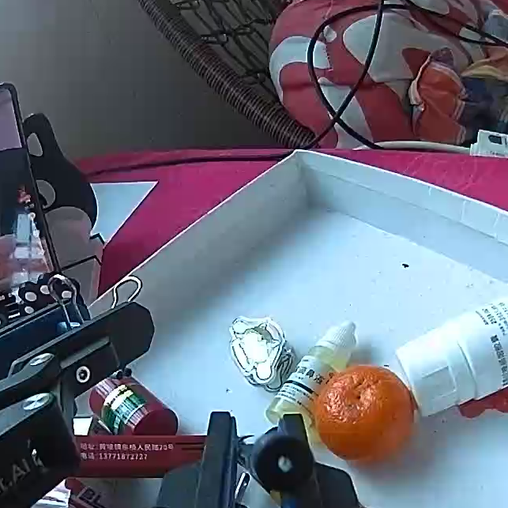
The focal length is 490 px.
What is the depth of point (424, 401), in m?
0.18
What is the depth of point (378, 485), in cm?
18.7
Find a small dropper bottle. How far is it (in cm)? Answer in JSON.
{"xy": [329, 355], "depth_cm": 21.8}
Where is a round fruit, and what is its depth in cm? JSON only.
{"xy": [365, 408], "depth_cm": 18.2}
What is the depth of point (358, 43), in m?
0.35
